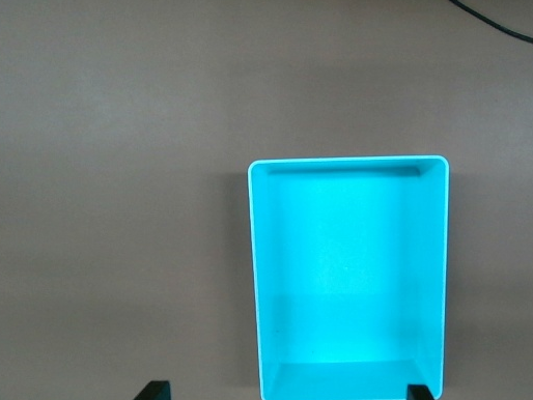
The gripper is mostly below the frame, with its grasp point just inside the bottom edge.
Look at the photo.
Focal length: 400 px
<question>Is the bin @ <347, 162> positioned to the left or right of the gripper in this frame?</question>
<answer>right</answer>
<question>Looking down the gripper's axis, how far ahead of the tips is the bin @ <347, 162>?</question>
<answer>14 in</answer>
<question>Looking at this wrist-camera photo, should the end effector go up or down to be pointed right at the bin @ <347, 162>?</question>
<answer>up</answer>
